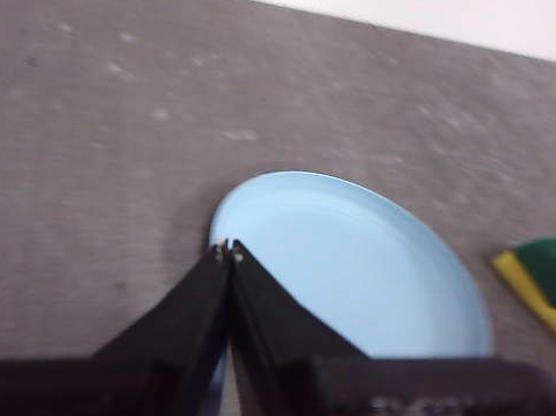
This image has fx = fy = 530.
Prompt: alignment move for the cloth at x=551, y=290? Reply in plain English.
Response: In the plane at right angles to the fingers, the tool must move to align with the cloth at x=551, y=290 by 0.259 metres right and 0.181 metres down.

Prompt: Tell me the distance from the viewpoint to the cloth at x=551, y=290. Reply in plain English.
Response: The cloth at x=551, y=290 has a depth from the camera of 0.424 metres.

